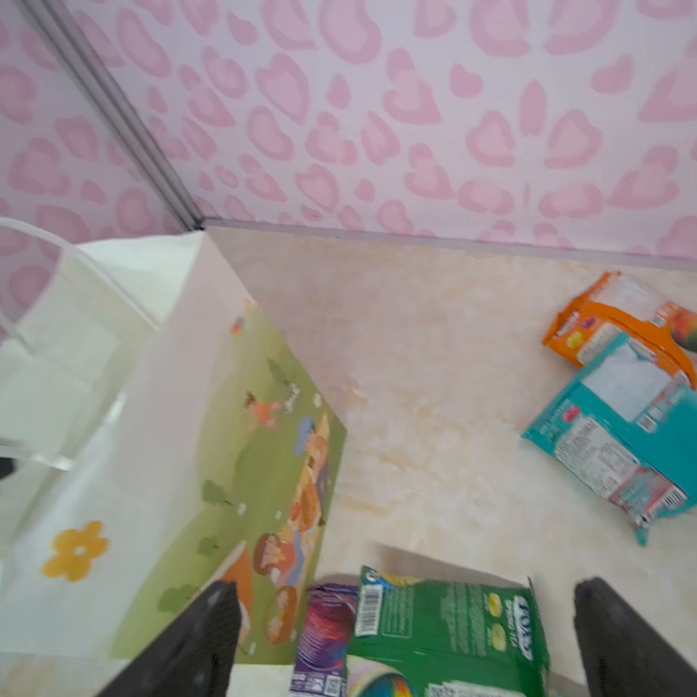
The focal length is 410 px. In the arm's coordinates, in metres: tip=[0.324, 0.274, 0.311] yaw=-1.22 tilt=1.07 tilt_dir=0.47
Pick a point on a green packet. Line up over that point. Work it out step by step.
Green packet: pixel (449, 654)
Where the gripper would land: (471, 646)
Gap right in the picture ≈ -0.017 m
Gap up in the picture ≈ -0.005 m
Picture right, in the arm's axes = (cos(yaw), sin(yaw)) = (cos(-1.22), sin(-1.22)) = (0.344, -0.939)
Picture up, in the arm's axes = (-sin(yaw), cos(yaw)) = (0.939, 0.344)
Move = gap right × picture right + gap up × picture up = -0.017 × (0.344, -0.939) + (-0.005) × (0.939, 0.344) = (-0.011, 0.014) m
Goal = tip + move = (0.324, 0.274) + (-0.011, 0.014) = (0.313, 0.288) m
Length of the move = √((-0.011)² + 0.014²) = 0.018 m
Lined up before the move (within 0.02 m)? 0.018 < 0.02, so yes
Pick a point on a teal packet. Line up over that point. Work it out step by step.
Teal packet: pixel (628, 427)
Where the gripper would land: (471, 646)
Gap right in the picture ≈ 0.155 m
Gap up in the picture ≈ 0.153 m
Picture right, in the arm's axes = (cos(yaw), sin(yaw)) = (cos(-1.22), sin(-1.22)) = (0.344, -0.939)
Picture up, in the arm's axes = (-sin(yaw), cos(yaw)) = (0.939, 0.344)
Move = gap right × picture right + gap up × picture up = 0.155 × (0.344, -0.939) + 0.153 × (0.939, 0.344) = (0.197, -0.093) m
Goal = tip + move = (0.324, 0.274) + (0.197, -0.093) = (0.521, 0.181) m
Length of the move = √(0.197² + (-0.093)²) = 0.218 m
Lined up before the move (within 0.02 m)? 0.218 ≥ 0.02, so no
